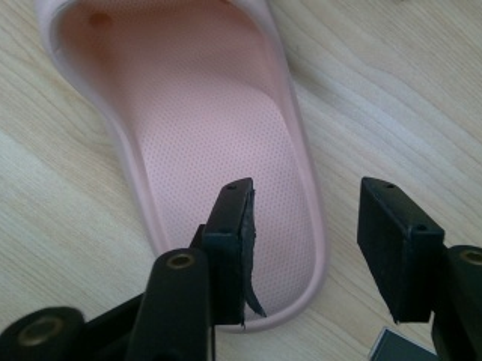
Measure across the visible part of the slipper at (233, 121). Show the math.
True size ≈ 8.8 cm
Opposite edges: (128, 178), (293, 89)
Apparent size = √((293 − 128)² + (178 − 89)²) = 187 px
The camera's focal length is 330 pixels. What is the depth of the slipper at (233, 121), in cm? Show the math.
Depth = focal length × true size ÷ apparent size = 330 × 8.8 ÷ 187 = 15.5 cm
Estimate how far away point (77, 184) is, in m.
0.17
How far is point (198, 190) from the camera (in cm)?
15.1
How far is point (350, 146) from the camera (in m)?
0.19
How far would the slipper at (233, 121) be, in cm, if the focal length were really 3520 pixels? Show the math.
Depth = focal length × true size ÷ apparent size = 3520 × 8.8 ÷ 187 = 165.6 cm
